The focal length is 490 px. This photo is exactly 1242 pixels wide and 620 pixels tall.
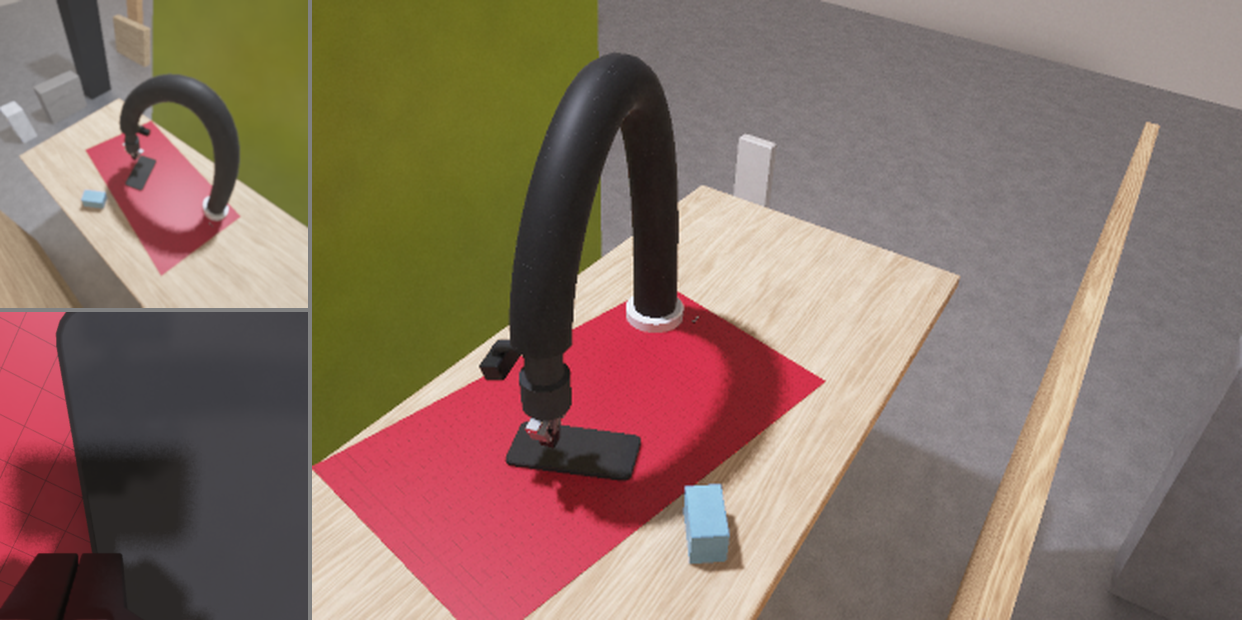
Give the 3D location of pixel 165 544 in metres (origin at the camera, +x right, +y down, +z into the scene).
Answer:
(0.004, 0.024, 0.149)

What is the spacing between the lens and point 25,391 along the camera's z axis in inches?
5.60

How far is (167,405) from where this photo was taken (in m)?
0.137

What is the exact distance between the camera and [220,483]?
0.145 meters

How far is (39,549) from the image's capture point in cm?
15.7

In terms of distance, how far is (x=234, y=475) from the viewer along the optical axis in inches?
5.68

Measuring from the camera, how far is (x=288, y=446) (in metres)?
0.143

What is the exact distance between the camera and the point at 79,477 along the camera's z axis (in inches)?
5.93

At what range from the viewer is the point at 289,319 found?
0.435 feet

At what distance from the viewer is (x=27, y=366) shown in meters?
0.140
